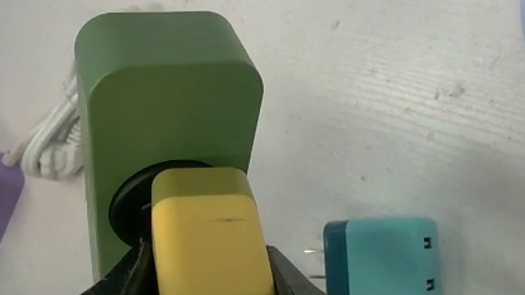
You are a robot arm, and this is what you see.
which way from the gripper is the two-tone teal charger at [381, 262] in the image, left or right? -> right
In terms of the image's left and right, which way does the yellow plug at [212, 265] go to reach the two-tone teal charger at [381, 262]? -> right
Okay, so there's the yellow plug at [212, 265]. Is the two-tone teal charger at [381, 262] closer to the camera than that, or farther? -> farther
